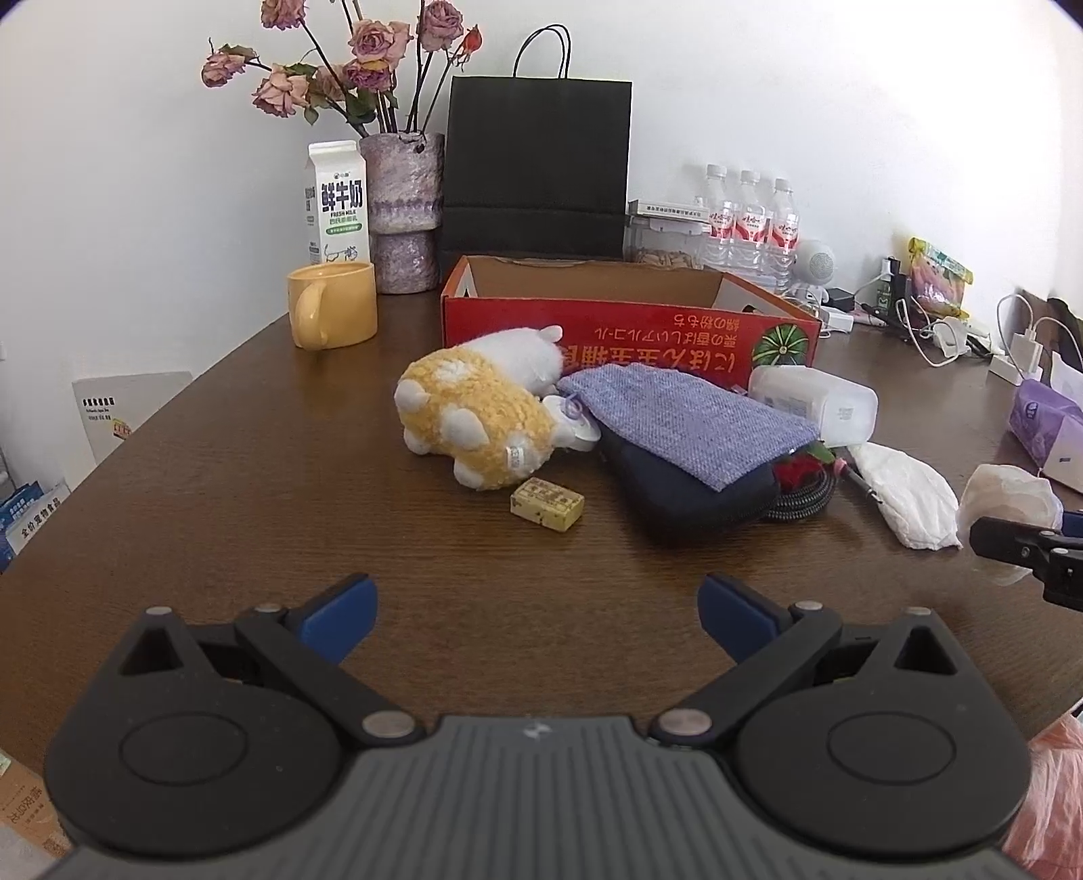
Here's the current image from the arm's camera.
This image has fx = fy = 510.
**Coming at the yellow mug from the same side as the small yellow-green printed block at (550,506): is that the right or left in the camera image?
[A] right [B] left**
[A]

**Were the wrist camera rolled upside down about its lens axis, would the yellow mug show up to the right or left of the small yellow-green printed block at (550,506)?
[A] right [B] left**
[A]

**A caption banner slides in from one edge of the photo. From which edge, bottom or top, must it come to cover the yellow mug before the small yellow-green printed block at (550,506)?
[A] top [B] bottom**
[A]

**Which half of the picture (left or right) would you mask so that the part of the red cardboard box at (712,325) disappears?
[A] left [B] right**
[B]

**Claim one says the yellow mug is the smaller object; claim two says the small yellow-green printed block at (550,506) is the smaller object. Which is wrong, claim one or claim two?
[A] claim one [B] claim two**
[A]

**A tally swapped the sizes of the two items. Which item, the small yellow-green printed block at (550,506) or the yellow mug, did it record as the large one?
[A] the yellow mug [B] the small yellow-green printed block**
[B]

